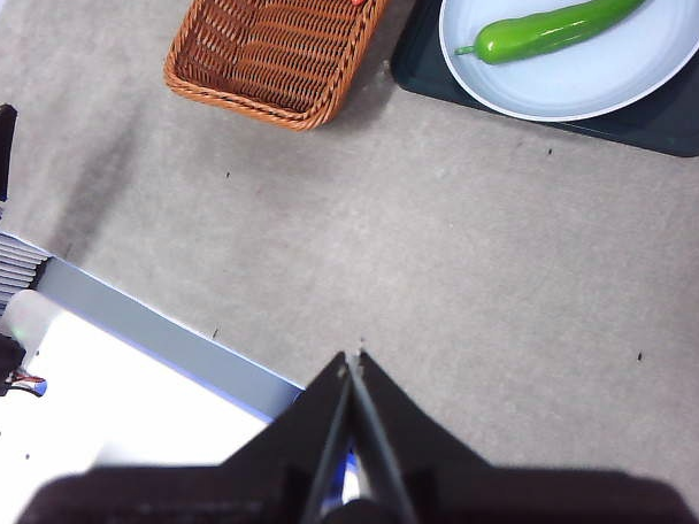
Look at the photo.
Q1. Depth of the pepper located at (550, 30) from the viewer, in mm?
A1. 394 mm.

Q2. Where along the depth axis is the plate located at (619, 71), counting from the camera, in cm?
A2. 39.4 cm.

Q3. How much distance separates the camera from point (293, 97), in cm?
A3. 49.6 cm.

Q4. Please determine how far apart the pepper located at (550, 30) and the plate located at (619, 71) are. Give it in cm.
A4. 6.1 cm.

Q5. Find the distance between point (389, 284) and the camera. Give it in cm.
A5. 43.1 cm.

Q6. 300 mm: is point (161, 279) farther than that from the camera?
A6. Yes.

